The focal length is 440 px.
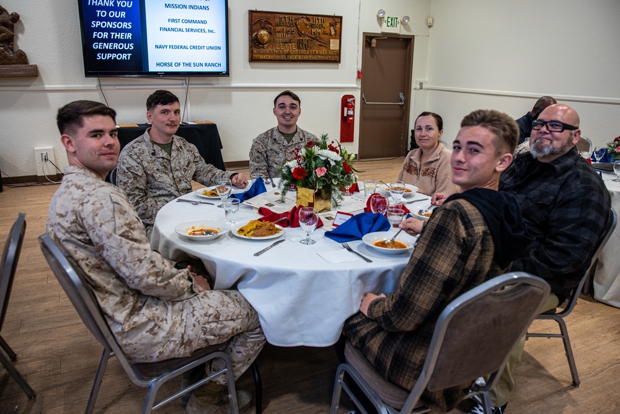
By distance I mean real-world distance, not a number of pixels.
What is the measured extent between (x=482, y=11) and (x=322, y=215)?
19.7ft

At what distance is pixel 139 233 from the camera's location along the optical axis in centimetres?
150

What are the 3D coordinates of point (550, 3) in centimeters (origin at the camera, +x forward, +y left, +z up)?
(566, -309, 262)

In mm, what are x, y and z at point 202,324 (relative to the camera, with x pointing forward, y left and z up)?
(1601, 391, -429)

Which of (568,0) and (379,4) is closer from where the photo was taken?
(568,0)

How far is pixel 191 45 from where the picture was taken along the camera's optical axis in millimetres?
6051

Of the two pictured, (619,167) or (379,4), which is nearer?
(619,167)

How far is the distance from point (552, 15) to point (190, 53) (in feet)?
15.7

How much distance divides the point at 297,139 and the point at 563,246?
7.04 ft

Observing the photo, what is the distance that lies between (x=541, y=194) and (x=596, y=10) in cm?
447

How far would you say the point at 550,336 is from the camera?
221cm

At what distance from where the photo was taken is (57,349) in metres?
2.40

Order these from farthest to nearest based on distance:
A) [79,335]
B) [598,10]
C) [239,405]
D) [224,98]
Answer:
1. [224,98]
2. [598,10]
3. [79,335]
4. [239,405]

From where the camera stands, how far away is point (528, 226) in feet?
6.57

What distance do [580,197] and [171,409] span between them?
6.59 ft

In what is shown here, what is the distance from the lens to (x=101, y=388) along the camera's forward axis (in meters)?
2.10

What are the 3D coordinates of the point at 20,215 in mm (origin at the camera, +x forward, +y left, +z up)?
(1654, 1088, -33)

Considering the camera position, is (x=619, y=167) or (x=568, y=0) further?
(x=568, y=0)

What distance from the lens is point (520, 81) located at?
618 cm

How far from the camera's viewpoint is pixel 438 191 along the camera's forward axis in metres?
2.98

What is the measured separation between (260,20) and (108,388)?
5.63m

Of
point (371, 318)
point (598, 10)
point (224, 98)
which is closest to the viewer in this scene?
point (371, 318)

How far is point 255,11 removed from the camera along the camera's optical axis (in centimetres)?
638
